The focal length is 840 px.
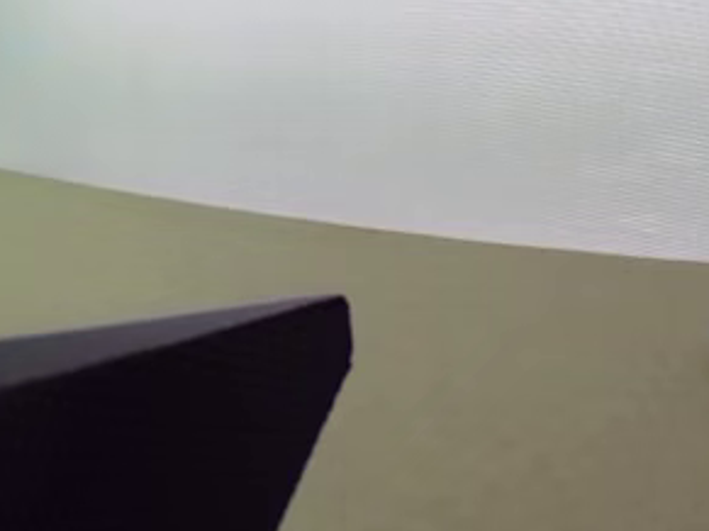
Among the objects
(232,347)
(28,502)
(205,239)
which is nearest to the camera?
(28,502)

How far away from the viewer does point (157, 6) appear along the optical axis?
0.74 meters

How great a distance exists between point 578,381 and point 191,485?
35.3cm

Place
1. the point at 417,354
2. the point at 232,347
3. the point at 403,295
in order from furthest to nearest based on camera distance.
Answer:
the point at 403,295
the point at 417,354
the point at 232,347

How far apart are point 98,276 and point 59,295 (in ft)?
0.13

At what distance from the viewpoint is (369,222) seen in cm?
68.6

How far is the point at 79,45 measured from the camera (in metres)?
0.80

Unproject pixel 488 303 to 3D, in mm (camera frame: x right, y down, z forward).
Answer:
(81, 23, 512)

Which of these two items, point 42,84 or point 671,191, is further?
point 42,84

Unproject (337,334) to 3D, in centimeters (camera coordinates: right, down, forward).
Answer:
(-0.2, 0.9, 11.1)

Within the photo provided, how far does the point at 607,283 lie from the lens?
20.48 inches

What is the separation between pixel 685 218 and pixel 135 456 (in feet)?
1.79

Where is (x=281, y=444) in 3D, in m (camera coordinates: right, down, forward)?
(-0.009, 0.021, 0.097)

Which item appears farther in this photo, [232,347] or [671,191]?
[671,191]

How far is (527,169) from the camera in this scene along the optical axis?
605 mm

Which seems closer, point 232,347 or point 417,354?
point 232,347

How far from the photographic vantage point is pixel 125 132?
0.80 meters

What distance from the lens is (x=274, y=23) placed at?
678 mm

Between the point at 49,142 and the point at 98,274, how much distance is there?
0.33 meters

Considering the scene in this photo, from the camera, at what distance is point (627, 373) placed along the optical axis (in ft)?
1.35

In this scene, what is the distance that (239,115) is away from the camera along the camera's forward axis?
2.361 feet

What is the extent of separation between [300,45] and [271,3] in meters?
0.04

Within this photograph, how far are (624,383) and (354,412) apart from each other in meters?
0.13
